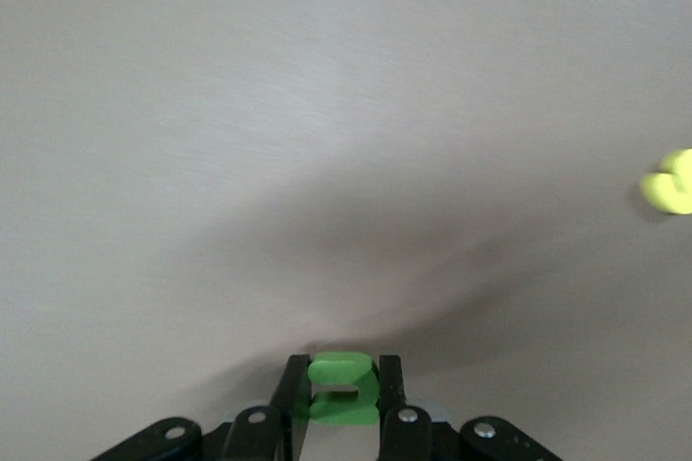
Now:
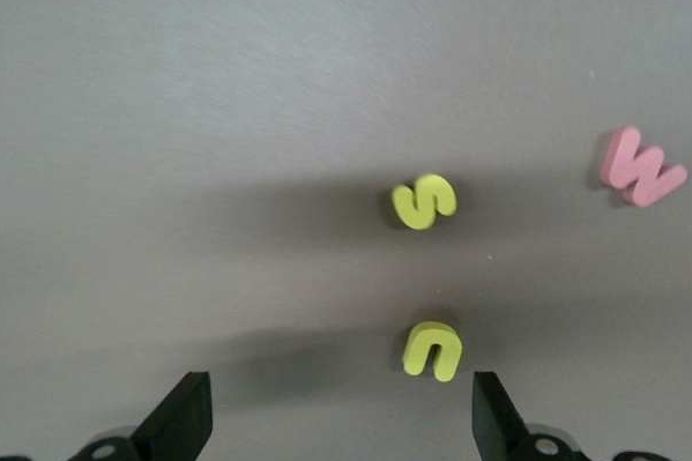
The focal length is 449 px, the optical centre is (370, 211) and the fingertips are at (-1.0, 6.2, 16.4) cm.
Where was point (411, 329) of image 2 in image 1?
out of view
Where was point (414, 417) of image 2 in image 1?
out of view
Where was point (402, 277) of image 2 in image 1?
[680, 271]
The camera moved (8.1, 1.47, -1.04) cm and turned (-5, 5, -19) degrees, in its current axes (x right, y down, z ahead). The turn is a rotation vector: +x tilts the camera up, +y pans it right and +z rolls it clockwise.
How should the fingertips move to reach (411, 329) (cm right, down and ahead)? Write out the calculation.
In image 1: out of view, so can't triangulate
Estimated depth ~ 20.4 cm
Right of the camera = (x - centre x) * depth / focal length = (411 - 370) * 20.4 / 449 = 1.9 cm
Down from the camera = (y - centre y) * depth / focal length = (329 - 211) * 20.4 / 449 = 5.4 cm
From the fingertips = (right, down, depth) - fingertips = (1.9, 5.4, 20.4) - (-1.0, 6.2, 16.4) = (2.9, -0.8, 4.0) cm
Would closing now pinch that exact spot? no
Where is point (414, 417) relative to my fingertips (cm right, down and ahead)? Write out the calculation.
In image 1: out of view, so can't triangulate
Estimated depth ~ 21.2 cm
Right of the camera = (x - centre x) * depth / focal length = (414 - 370) * 21.2 / 449 = 2.1 cm
Down from the camera = (y - centre y) * depth / focal length = (417 - 211) * 21.2 / 449 = 9.7 cm
From the fingertips = (right, down, depth) - fingertips = (2.1, 9.7, 21.2) - (-1.0, 6.2, 16.4) = (3.1, 3.5, 4.8) cm
Would closing now pinch that exact spot? no
